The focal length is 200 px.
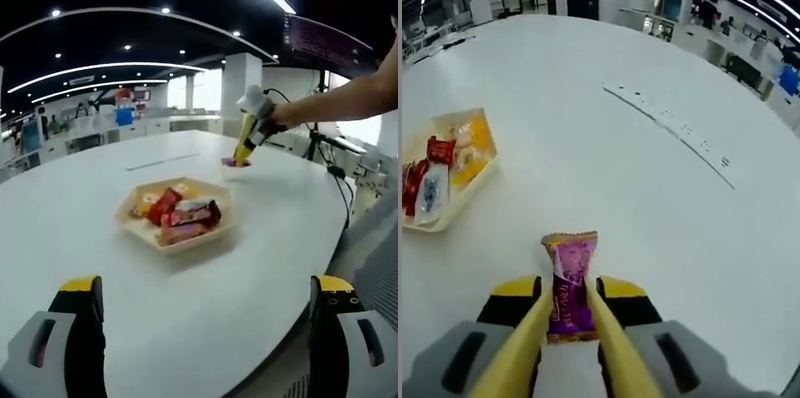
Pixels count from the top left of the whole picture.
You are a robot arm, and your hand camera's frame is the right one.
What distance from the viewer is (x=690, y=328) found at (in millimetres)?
158

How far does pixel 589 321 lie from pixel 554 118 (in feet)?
0.887

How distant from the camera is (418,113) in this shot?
27.4cm

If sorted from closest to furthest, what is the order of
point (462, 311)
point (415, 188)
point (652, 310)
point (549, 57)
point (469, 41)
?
point (652, 310) → point (462, 311) → point (415, 188) → point (549, 57) → point (469, 41)

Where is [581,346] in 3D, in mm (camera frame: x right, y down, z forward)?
(-12, 137, 143)

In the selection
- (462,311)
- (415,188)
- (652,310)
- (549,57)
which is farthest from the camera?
(549,57)

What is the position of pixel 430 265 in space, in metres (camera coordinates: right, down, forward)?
(-0.192, 0.081, 0.150)

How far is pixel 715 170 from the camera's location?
0.263 m

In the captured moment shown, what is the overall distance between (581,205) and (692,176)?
0.522 feet

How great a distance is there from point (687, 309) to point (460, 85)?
60.8cm

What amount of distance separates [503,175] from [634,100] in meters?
0.260

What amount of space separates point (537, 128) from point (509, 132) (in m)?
0.044

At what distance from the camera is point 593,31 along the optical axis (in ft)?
1.937

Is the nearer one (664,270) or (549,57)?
(664,270)

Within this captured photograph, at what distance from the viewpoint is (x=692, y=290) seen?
0.586ft

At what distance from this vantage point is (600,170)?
0.237 meters

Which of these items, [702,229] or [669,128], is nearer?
[702,229]

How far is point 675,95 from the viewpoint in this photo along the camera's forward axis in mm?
354

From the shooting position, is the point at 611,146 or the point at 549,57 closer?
the point at 611,146

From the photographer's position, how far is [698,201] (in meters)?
0.232

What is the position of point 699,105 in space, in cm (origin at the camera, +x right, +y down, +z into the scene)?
(22.1, -19.5, 34.9)

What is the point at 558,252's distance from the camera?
0.131m

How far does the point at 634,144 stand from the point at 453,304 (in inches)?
11.87
